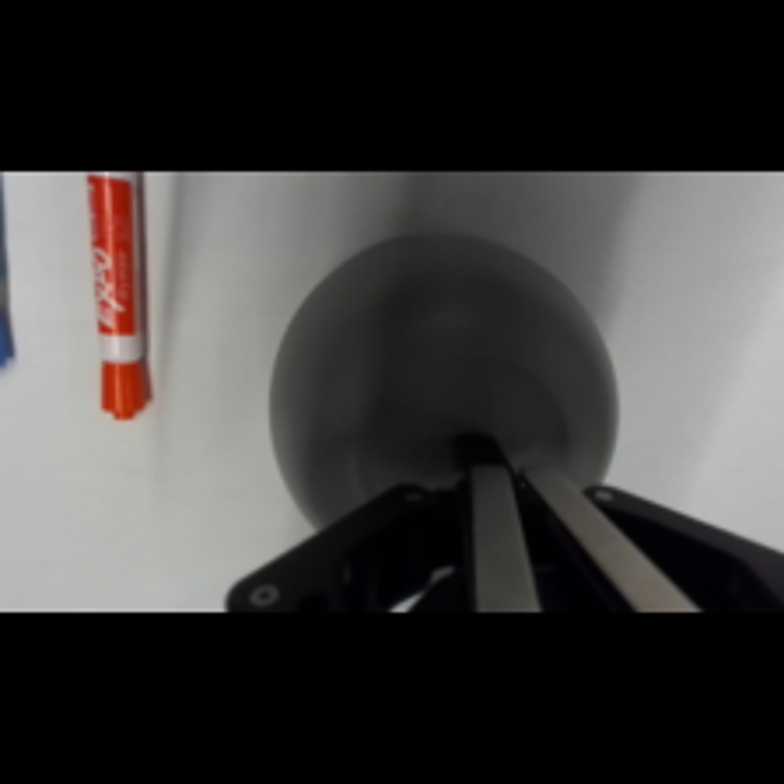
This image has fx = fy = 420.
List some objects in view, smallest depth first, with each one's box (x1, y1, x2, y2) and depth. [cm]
- gray bowl: [273, 238, 620, 525]; 14.6 cm
- red marker: [88, 172, 150, 420]; 18.0 cm

